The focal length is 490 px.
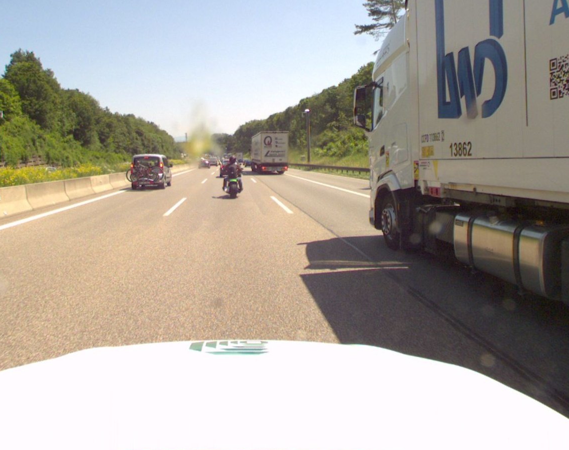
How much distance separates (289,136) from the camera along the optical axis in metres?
44.1

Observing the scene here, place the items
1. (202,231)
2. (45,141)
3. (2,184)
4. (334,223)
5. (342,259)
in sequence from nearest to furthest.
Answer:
(342,259)
(202,231)
(334,223)
(2,184)
(45,141)

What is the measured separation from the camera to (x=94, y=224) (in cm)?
1150

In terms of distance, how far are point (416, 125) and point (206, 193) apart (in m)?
15.8

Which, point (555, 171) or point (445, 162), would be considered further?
point (445, 162)

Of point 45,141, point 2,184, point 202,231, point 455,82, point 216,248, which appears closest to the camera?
point 455,82

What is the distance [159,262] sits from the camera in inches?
288

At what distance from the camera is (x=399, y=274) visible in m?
6.62

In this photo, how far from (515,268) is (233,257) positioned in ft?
13.0

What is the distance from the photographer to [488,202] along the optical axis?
517cm

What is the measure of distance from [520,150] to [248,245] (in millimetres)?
5019

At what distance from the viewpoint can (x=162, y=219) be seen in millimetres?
12482

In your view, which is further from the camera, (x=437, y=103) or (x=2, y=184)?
(x=2, y=184)

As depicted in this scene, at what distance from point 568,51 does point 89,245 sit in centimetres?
759

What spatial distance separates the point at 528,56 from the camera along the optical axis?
427 cm

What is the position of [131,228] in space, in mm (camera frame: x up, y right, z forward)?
(-74, -3543, 10796)

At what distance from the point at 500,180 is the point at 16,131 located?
73212 millimetres

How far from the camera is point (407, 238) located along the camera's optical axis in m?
7.61

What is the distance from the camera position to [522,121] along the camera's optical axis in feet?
14.5

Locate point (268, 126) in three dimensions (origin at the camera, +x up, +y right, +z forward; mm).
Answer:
(8887, -1686, 43566)

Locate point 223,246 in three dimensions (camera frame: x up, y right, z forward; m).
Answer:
(-0.35, -1.13, 8.60)

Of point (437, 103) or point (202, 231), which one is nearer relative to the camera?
point (437, 103)

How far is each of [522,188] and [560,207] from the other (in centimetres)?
39
